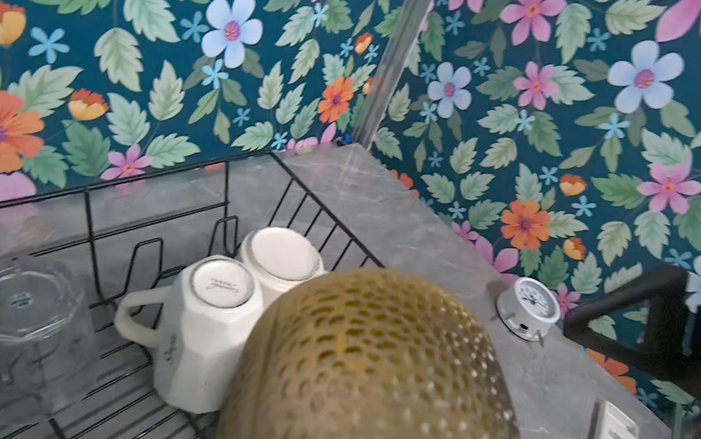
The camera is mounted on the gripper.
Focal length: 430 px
the point at (345, 33) distance from lens ... 71 cm
extra depth of the point at (126, 51) over the point at (21, 274) ... 19 cm
depth to the point at (589, 312) ... 24 cm
camera proximity the point at (516, 273) vs the point at (483, 305) ... the point at (483, 305)
